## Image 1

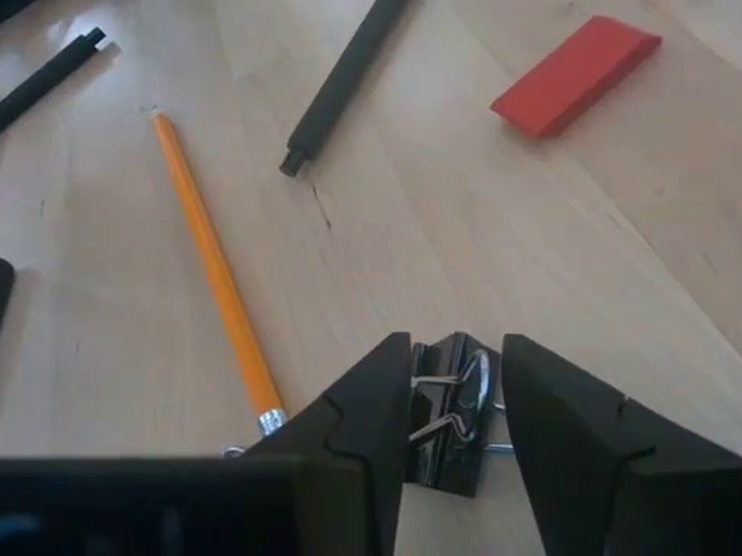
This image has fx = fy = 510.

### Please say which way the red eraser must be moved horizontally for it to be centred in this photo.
left

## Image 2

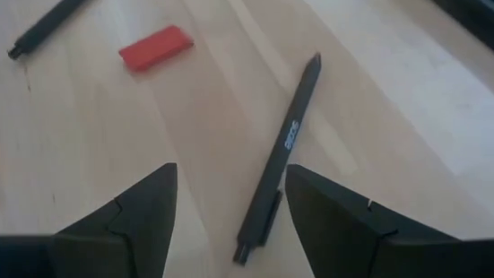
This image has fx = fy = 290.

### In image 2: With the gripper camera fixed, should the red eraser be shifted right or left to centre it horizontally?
right

